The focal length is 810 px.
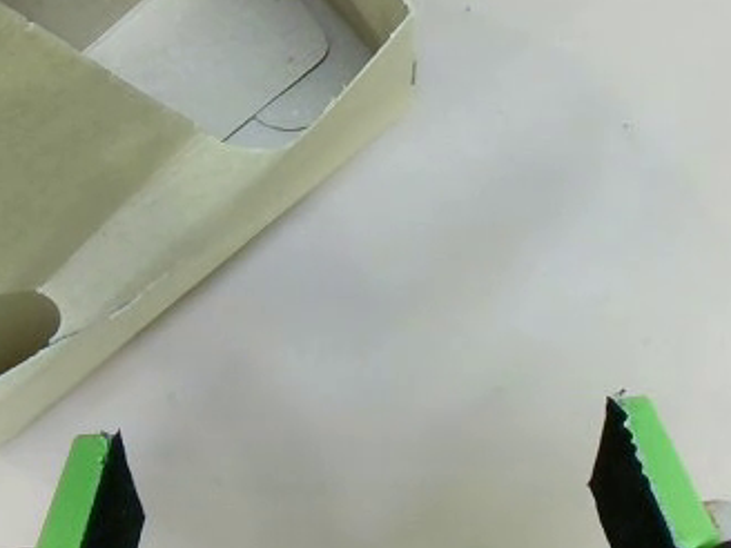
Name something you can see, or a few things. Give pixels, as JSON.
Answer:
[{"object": "carrier", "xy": [174, 112]}]

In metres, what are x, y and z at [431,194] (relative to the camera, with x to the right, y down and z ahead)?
(0.020, -0.024, 0.241)

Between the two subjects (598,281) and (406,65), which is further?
(598,281)

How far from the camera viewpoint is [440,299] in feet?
0.789

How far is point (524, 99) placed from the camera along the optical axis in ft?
0.785

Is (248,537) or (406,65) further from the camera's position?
(248,537)

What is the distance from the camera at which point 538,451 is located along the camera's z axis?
23.7cm

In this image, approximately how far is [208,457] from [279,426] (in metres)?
0.025

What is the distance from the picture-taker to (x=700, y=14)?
0.771ft

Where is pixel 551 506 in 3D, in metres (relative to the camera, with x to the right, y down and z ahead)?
(0.057, 0.071, 0.236)

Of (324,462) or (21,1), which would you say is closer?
(21,1)

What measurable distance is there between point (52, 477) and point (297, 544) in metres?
0.085

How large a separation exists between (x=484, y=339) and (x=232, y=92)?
0.109m

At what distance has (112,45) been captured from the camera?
0.825ft

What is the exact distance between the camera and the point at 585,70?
238 millimetres

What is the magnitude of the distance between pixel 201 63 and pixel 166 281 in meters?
0.080

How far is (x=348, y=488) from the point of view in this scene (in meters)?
0.242

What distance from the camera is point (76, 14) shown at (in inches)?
9.09
